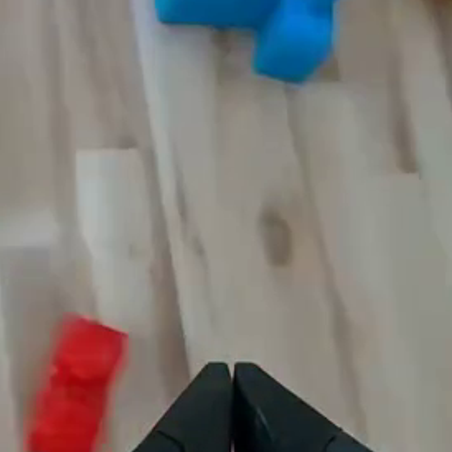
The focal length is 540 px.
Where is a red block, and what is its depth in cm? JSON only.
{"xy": [76, 388], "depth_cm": 24.4}
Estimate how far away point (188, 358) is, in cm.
27.7
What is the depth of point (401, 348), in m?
0.319
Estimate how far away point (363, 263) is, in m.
0.322
